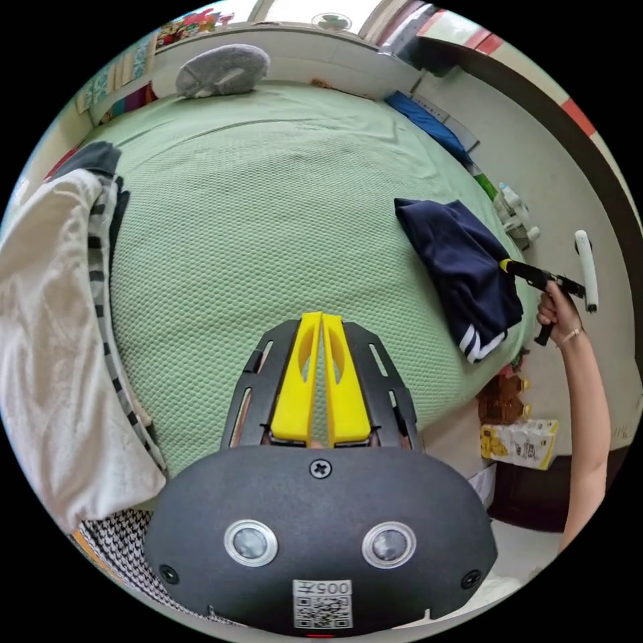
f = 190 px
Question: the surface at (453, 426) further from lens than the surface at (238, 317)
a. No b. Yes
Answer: b

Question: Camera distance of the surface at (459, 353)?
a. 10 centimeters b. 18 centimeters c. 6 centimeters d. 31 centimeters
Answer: d

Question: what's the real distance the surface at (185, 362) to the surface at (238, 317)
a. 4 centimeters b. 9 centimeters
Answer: b

